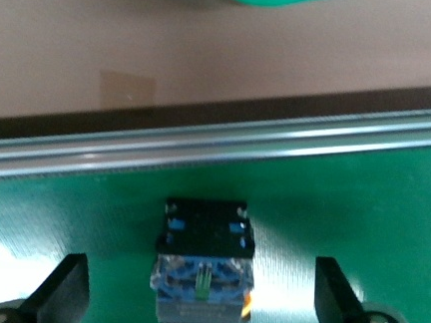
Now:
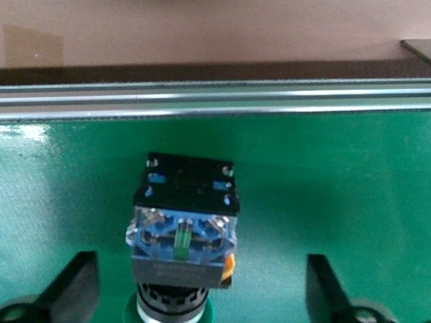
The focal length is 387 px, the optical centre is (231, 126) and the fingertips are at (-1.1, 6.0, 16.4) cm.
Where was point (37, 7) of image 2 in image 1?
[131, 53]
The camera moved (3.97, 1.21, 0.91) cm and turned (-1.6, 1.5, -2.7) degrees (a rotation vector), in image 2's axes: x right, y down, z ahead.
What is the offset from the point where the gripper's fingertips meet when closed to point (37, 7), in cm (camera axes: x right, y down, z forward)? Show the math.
In image 1: (131, 53)
Lens distortion: small
Corrected for the turn = (131, 53) rotated by (1.6, -1.5, 2.7) degrees = (123, 36)
Disparity in x = 123 - 37 = 86 px
Pixels from centre = 123 - 231 = -108 px
Depth = (focal length * move right - pixels from centre * move ahead) / disparity = (387 * 3.97 - (-108) * 0.91) / 86 = (1536.39 - (-98.28)) / 86 = 1634.67 / 86 = 19.0 cm
Right of the camera = (x - centre x) * depth / focal length = (37 - 231) * 19.0 / 387 = -9.5 cm
Down from the camera = (y - centre y) * depth / focal length = (7 - 126) * 19.0 / 387 = -5.8 cm
Offset = (right, down, depth) - fingertips = (-9.5, -5.8, 19.0) - (-1.1, 6.0, 16.4) = (-8.4, -11.8, 2.6) cm
Would the fingertips close on that exact spot? no
